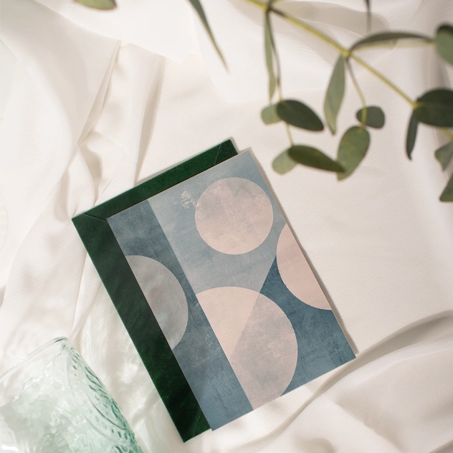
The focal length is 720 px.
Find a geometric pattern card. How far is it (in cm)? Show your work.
Pixel: (229, 289)
Edges: (175, 185), (286, 393)
Size in pixels = sqrt((286 - 175)^2 + (393 - 185)^2) = 236 px
True size ≈ 14.9 cm
Depth = focal length * true size / size in pixels = 720 * 14.9 / 236 = 45.5 cm
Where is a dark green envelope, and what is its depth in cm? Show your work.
Pixel: (134, 293)
Edges: (136, 187), (183, 440)
Size in pixels = sqrt((183 - 136)^2 + (440 - 187)^2) = 257 px
True size ≈ 16.2 cm
Depth = focal length * true size / size in pixels = 720 * 16.2 / 257 = 45.4 cm
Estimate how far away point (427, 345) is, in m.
0.447
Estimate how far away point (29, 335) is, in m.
0.441
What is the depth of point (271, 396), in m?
0.451
